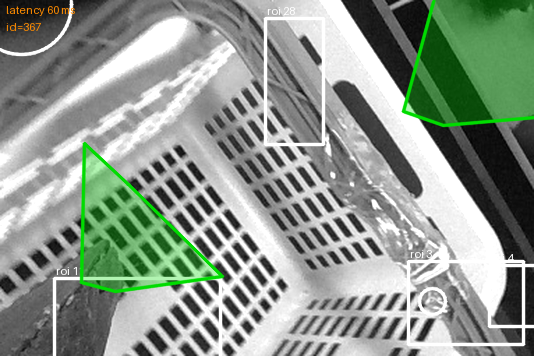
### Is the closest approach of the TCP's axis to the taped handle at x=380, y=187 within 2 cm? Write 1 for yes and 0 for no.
0

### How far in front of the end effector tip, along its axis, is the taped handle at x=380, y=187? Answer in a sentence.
The remaining forward travel before the fingers are even with the taped handle at x=380, y=187 is 7.3 cm.

